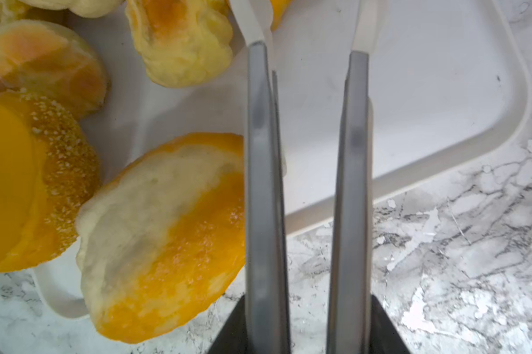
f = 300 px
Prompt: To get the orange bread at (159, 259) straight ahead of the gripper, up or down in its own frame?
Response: Move down.

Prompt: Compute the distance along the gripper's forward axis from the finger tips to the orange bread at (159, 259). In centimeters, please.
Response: 4.3cm ahead.

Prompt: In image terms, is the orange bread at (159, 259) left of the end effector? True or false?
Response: true

